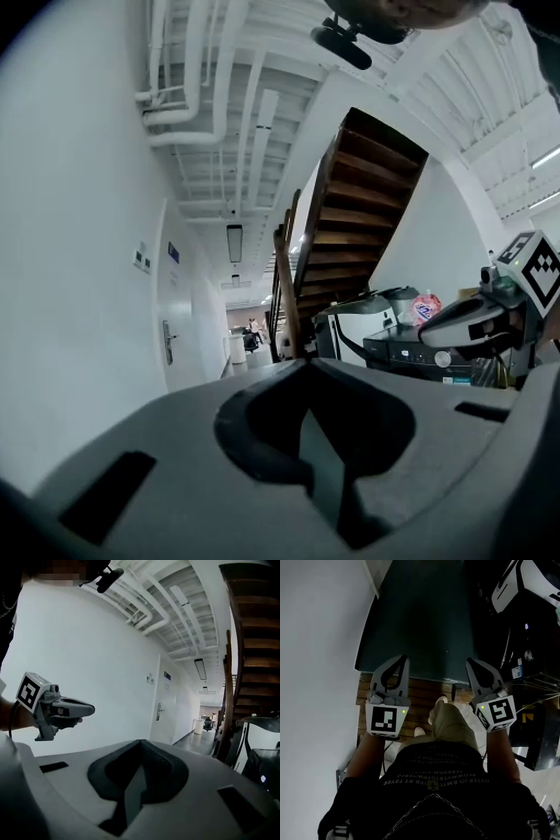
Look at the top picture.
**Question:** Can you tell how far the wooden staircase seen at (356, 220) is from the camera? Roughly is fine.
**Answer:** 6 feet.

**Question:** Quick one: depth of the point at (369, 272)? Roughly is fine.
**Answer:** 8 feet.

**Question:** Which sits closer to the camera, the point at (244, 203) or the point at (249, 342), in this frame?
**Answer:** The point at (244, 203).

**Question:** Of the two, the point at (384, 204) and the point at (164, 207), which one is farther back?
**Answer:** The point at (384, 204).

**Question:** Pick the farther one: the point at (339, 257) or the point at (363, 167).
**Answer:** The point at (339, 257).

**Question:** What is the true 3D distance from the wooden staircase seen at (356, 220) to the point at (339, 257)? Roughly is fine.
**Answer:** 2 feet.

